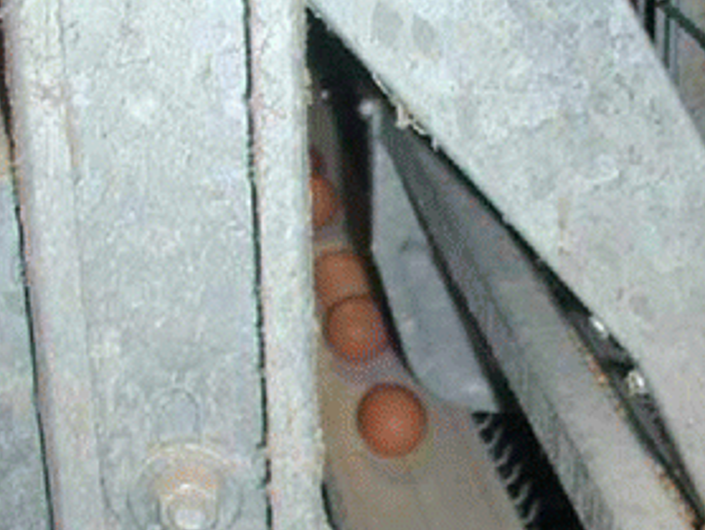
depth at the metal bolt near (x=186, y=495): 910 millimeters
